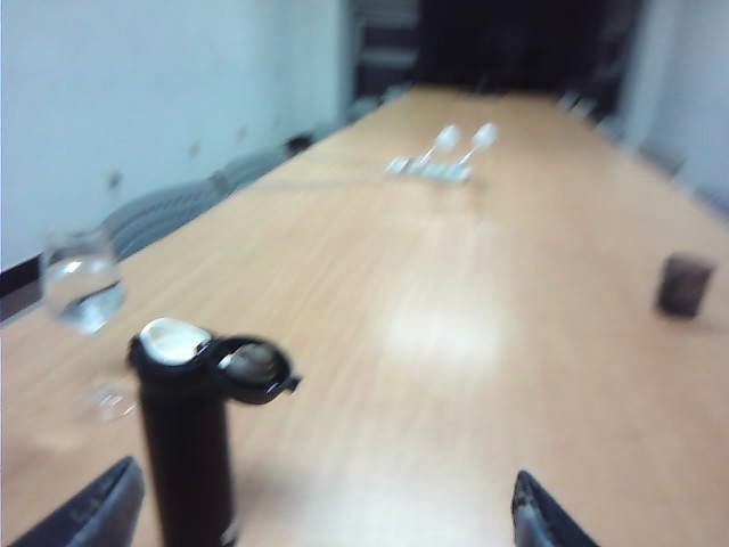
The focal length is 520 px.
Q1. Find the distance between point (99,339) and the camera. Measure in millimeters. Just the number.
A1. 767

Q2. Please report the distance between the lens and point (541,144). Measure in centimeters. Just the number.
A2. 254.0

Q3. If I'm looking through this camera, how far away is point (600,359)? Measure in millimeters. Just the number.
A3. 780

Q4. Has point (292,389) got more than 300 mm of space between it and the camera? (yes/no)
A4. yes

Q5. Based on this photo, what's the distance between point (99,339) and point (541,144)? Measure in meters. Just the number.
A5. 2.278

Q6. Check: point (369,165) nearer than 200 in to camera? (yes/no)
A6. yes

